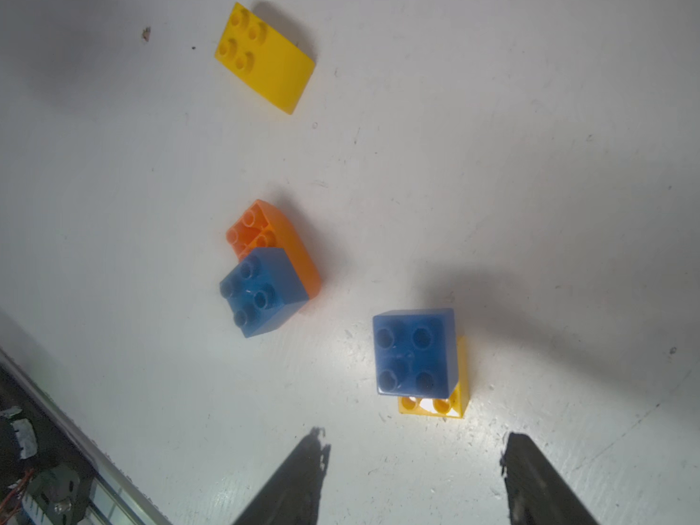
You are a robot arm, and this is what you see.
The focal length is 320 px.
Q: I'm trying to figure out how much farther back pixel x=424, y=483 is than the glossy studded blue square located at x=413, y=352. Any idea?
A. 4.1 cm
B. 8.6 cm
A: A
Q: I'm trying to figure out how much farther back pixel x=169, y=468 is than pixel x=689, y=263. Any idea?
A. 14.6 cm
B. 29.2 cm
A: A
Q: I'm trying to figure out how much farther back pixel x=82, y=281 is than pixel x=467, y=31. Any idea?
A. 15.2 cm
B. 7.4 cm
C. 63.9 cm
D. 31.2 cm
A: A
